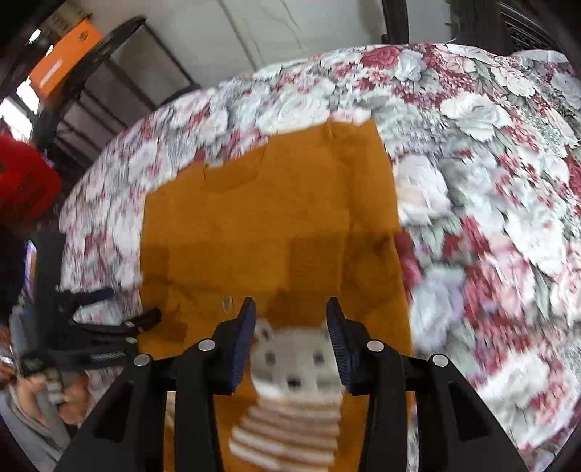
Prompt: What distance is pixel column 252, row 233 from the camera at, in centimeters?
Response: 21.8 cm

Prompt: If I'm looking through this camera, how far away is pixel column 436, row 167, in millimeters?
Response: 174 mm

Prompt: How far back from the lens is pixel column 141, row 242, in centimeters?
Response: 28.5 cm

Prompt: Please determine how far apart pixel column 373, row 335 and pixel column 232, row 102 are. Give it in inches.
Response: 14.4 in

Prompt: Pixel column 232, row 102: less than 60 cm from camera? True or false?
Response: true

